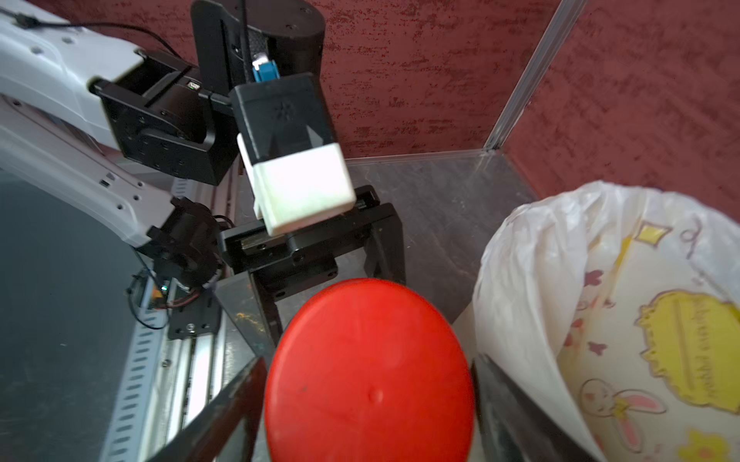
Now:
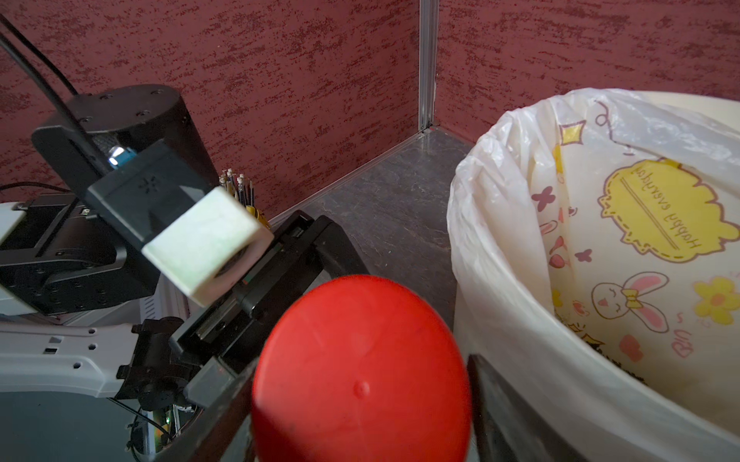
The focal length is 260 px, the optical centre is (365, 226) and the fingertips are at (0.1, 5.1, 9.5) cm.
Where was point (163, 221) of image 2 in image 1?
[280, 150]
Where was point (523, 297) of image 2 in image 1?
[546, 361]
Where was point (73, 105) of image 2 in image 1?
out of view
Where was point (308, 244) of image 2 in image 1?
[366, 222]
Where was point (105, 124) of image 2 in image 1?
[260, 23]
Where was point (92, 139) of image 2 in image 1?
[248, 34]
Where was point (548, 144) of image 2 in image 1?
[622, 232]
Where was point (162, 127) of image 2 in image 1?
[301, 48]
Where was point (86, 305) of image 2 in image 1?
[161, 166]
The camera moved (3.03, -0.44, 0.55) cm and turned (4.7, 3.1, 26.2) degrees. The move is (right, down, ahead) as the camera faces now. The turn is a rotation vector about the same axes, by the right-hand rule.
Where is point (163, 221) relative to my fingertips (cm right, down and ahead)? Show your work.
Match in image 1: (280, 150)
Lens distortion: small
Without the rotation = (280, 150) rotated by (-4.7, -3.1, -26.2) degrees = (245, 219)
Shift in x = 245 - 163 = 82 px
Pixels from centre = 245 - 365 = -120 px
Depth = (focal length × move right - pixels from centre × move ahead) / shift = (260 × 3.03 - (-120) × 0.55) / 82 = (787.8 - (-66)) / 82 = 853.8 / 82 = 10.4 cm
Right of the camera = (x - centre x) × depth / focal length = (163 - 365) × 10.4 / 260 = -8.1 cm
Down from the camera = (y - centre y) × depth / focal length = (221 - 226) × 10.4 / 260 = -0.2 cm
Offset = (right, down, depth) - fingertips = (-8.1, -0.2, 10.4) - (0.1, 5.1, 9.5) = (-8.2, -5.3, 0.9) cm
Between the fingers? no
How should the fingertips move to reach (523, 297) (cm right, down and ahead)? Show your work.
Match in image 1: (546, 361)
Lens distortion: small
Without the rotation = (546, 361) rotated by (-4.7, -3.1, -26.2) degrees = (576, 290)
Shift in x = 576 - 523 = 53 px
Pixels from centre = 576 - 365 = 211 px
Depth = (focal length × move right - pixels from centre × move ahead) / shift = (260 × 3.03 - 211 × 0.55) / 53 = (787.8 - 116.05) / 53 = 671.75 / 53 = 12.7 cm
Right of the camera ≈ 7.7 cm
Down from the camera ≈ 3.3 cm
Offset = (right, down, depth) - fingertips = (7.7, 3.3, 12.7) - (0.1, 5.1, 9.5) = (7.6, -1.8, 3.2) cm
Between the fingers? no
